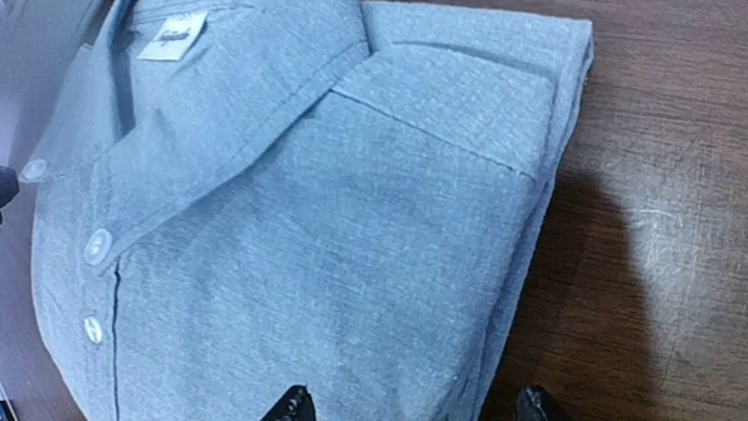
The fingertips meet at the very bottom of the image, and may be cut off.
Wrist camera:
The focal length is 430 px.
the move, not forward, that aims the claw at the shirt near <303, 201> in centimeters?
3.0 centimetres to the left; 3.8 centimetres up.
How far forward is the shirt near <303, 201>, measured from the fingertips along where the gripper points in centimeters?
3.7 centimetres.
